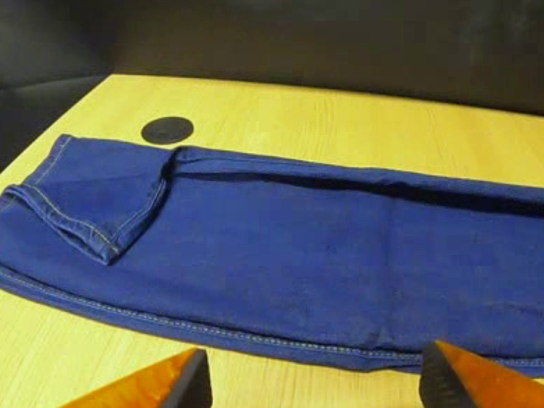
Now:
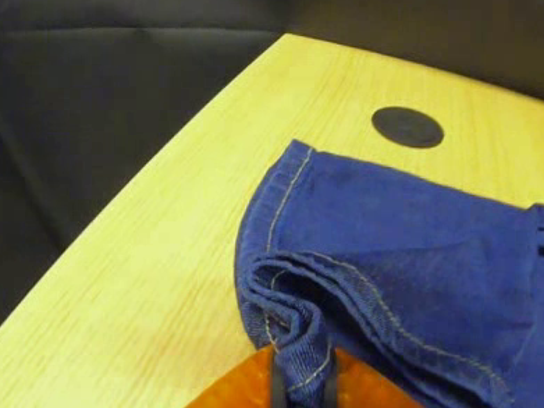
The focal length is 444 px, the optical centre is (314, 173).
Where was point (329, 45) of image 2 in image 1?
[140, 77]
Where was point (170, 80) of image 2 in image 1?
[37, 122]
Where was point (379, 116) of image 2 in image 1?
[151, 124]
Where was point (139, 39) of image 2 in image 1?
[11, 97]
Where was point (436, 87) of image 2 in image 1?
[214, 94]
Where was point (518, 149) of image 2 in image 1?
[256, 132]
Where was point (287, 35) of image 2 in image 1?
[112, 75]
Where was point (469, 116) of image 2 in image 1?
[229, 112]
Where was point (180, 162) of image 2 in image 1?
[16, 177]
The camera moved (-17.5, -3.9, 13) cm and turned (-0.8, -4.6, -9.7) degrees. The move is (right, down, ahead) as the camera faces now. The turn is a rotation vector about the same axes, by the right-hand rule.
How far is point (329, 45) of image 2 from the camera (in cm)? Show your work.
Same point in image 1: (140, 77)
Lens distortion: too large to triangulate
Depth ≈ 41.5 cm
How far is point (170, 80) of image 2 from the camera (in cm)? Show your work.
Same point in image 1: (37, 122)
Lens distortion: too large to triangulate
Depth ≈ 43.0 cm
